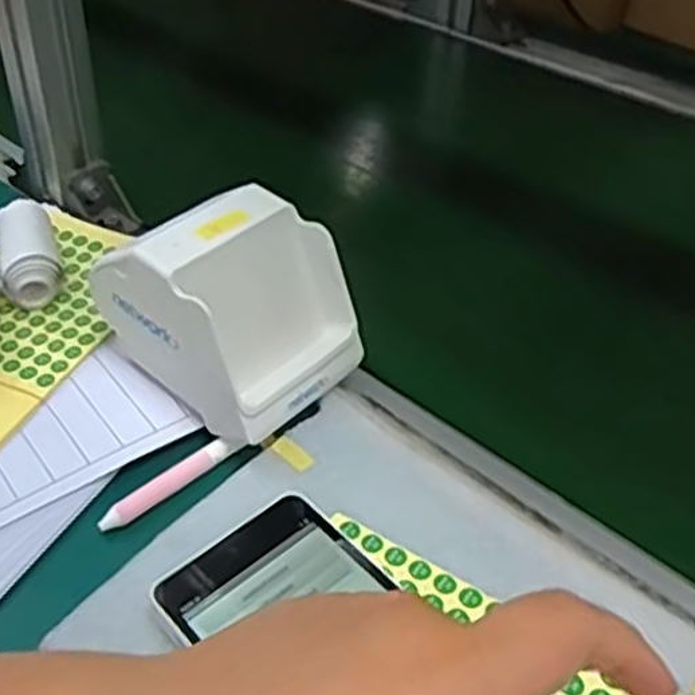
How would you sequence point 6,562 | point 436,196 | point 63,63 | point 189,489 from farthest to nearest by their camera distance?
1. point 436,196
2. point 63,63
3. point 189,489
4. point 6,562

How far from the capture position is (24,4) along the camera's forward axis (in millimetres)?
514

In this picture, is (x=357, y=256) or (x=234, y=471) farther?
(x=357, y=256)

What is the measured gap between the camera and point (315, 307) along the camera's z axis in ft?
1.58

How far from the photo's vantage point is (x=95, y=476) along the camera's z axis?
1.421 feet

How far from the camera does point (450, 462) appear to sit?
464 millimetres

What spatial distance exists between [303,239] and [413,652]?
0.957 ft

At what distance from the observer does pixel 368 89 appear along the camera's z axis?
2.959ft

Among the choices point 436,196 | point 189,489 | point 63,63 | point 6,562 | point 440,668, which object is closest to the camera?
point 440,668

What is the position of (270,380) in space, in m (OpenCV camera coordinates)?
(-0.040, 0.017, 0.464)

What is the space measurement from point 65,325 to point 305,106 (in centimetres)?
47.8

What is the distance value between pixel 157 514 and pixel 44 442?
72 mm

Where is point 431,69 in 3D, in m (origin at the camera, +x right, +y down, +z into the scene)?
(0.081, -0.274, 0.888)

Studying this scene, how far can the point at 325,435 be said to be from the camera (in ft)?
1.53

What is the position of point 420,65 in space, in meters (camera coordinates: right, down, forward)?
(0.071, -0.279, 0.892)

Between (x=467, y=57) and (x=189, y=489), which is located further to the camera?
(x=467, y=57)

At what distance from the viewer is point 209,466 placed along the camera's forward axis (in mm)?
449

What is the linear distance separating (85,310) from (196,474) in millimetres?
136

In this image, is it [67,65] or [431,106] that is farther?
[431,106]

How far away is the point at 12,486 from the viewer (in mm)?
421

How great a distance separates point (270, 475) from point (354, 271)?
34.2 cm

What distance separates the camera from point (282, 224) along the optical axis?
46.3 cm

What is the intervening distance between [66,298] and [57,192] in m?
0.12
